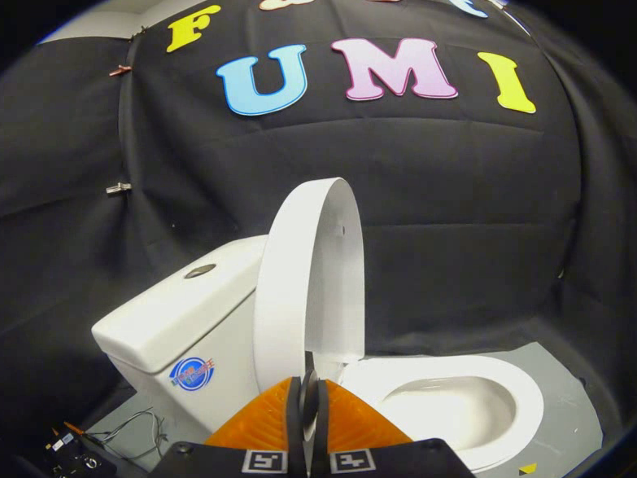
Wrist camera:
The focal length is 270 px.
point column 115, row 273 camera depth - 80.4 centimeters
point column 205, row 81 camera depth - 74.3 centimeters
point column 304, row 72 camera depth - 70.4 centimeters
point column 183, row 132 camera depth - 80.2 centimeters
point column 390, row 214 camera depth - 79.1 centimeters
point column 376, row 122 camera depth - 71.8 centimeters
